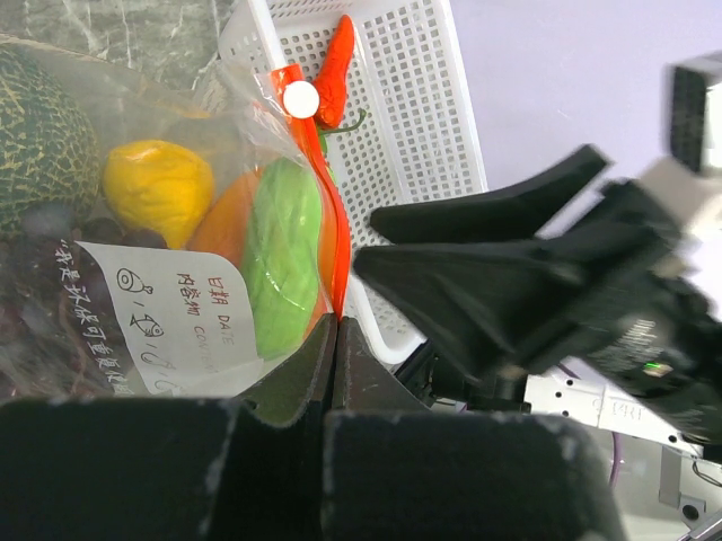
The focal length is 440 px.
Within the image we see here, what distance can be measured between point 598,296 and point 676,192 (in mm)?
72

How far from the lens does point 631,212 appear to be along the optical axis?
6.43 inches

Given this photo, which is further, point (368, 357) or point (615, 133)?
point (615, 133)

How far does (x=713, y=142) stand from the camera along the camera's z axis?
171 mm

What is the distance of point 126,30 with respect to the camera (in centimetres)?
31.8

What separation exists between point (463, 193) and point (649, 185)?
1.158 ft

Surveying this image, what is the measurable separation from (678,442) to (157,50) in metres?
0.597

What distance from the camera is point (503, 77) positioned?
675 millimetres

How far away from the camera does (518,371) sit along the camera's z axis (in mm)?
192

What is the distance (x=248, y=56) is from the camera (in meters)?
0.322

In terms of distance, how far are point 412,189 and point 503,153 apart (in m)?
0.256

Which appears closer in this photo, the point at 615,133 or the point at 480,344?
the point at 480,344

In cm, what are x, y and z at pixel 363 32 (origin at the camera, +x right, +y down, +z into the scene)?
(0.5, -27.1, 49.2)

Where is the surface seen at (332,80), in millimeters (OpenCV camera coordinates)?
(-26, -187, 427)

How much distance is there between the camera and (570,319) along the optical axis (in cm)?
16.8

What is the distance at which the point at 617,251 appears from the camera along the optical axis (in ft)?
0.514

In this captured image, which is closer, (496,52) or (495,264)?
(495,264)

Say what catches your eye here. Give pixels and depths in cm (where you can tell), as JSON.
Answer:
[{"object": "green melon", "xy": [38, 141]}, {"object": "orange-red zipper", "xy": [342, 244]}, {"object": "red chili", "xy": [335, 74], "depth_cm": 43.0}, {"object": "yellow pear", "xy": [159, 186]}, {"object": "green cucumber", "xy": [283, 254]}]
